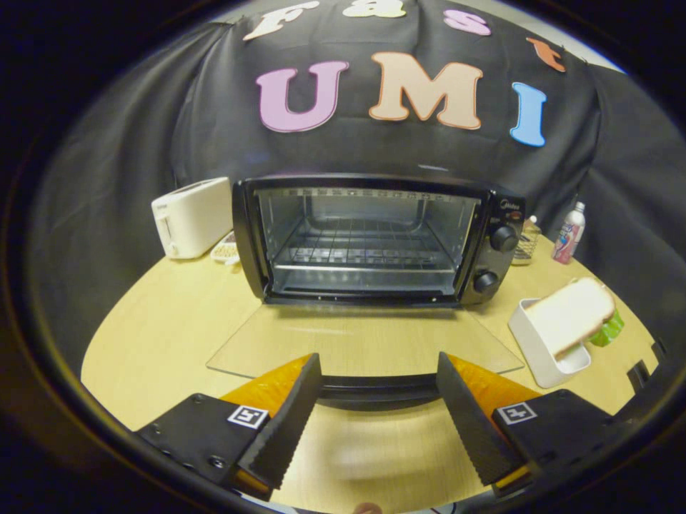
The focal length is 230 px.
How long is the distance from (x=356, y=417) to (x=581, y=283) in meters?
0.357

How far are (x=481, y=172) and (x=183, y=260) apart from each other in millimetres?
896

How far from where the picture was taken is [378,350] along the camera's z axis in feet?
0.816

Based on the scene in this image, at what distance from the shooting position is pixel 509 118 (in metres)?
0.488

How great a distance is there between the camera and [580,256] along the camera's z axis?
0.646m

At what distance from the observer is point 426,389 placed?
0.539 ft

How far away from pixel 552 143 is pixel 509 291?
74.8cm

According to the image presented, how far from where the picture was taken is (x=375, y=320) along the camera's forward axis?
0.293 meters

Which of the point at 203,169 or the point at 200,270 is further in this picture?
the point at 203,169

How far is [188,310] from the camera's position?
30.3 cm

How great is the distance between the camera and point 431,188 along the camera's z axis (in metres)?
0.223

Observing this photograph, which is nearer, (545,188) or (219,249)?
(219,249)

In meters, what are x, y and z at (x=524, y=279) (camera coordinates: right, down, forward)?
(0.365, 0.050, 0.368)

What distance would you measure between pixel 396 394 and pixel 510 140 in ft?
2.828

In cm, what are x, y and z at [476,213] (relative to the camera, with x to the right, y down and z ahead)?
(15.1, -6.0, 23.5)

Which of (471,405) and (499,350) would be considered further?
(499,350)

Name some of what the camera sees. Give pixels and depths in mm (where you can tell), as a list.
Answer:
- table [155, 343]
- white holder [541, 353]: 174 mm
- dark handle [376, 389]: 166 mm

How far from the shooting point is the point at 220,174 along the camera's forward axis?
71.3 cm
